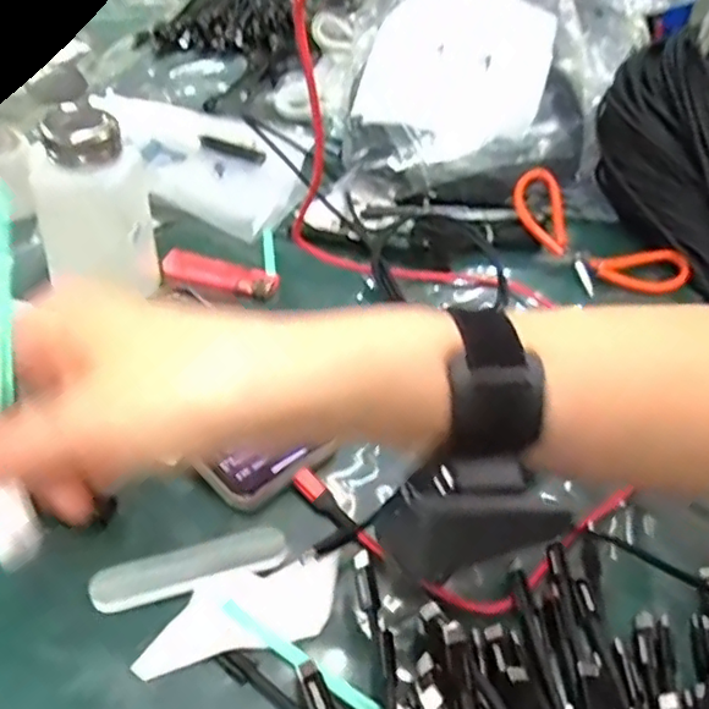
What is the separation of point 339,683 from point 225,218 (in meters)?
0.354

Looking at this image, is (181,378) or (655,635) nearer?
(181,378)

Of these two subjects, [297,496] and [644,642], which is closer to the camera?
[644,642]

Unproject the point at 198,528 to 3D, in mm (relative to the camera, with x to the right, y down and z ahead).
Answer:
(-76, 85, 338)

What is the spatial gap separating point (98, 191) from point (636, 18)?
3.251 feet

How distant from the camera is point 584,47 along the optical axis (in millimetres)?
692

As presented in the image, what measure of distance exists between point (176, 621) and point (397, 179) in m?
0.393

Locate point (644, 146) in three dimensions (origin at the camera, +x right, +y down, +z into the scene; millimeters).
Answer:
(225, -162, 537)

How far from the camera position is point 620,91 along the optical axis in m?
0.552

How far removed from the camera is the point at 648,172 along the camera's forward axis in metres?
0.540

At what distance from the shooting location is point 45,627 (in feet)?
0.954

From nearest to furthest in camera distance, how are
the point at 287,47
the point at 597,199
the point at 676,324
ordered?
1. the point at 676,324
2. the point at 597,199
3. the point at 287,47

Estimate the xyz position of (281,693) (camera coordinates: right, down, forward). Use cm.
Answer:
(-2.9, 13.6, 27.8)

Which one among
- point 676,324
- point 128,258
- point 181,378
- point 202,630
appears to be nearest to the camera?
point 181,378

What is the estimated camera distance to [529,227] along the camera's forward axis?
1.759ft

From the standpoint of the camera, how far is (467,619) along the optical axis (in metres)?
0.310

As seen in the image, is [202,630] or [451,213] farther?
[451,213]

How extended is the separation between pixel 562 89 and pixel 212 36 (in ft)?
1.378

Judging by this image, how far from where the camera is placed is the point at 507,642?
0.968 ft

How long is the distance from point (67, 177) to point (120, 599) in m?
0.222

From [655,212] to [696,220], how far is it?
0.104 feet

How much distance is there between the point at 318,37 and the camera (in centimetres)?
69.9

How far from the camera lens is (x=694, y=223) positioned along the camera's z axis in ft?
1.707
